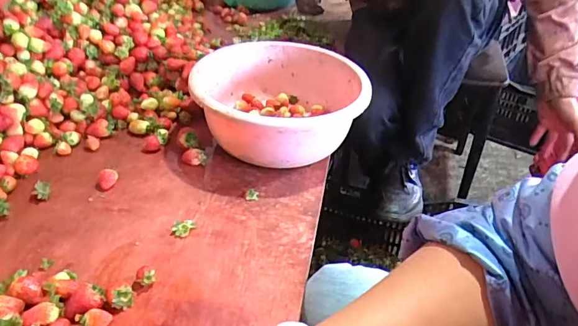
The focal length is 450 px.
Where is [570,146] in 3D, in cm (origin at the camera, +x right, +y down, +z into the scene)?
(60.3, -3.5, 96.2)

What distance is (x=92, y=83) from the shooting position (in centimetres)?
73.5

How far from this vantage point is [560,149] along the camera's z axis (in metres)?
0.987

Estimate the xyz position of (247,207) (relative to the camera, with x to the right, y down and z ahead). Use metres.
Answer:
(-0.055, 0.058, 0.590)

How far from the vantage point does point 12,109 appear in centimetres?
64.3

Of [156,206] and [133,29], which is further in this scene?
[133,29]

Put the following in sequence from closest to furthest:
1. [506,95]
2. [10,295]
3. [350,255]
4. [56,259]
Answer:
[10,295] → [56,259] → [350,255] → [506,95]

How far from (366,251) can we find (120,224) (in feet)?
2.060

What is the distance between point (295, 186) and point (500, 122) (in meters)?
1.122

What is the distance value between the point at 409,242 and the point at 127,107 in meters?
0.534

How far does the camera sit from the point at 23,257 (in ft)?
1.630

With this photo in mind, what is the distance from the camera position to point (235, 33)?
1095mm

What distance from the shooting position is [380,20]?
3.345 ft

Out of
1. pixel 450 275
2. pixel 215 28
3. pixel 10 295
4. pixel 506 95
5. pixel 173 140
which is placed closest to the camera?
pixel 450 275

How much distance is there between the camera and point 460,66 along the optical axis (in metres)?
0.816

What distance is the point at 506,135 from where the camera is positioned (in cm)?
152.1

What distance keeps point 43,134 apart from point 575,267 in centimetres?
67.7

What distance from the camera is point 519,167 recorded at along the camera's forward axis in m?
1.439

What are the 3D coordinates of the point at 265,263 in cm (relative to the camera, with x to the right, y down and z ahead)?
(-2.7, 11.5, 51.4)

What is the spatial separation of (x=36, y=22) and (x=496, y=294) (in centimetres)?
75.5

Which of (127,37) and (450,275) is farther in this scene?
(127,37)

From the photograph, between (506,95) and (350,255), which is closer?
(350,255)

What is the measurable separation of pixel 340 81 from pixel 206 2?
69.0cm
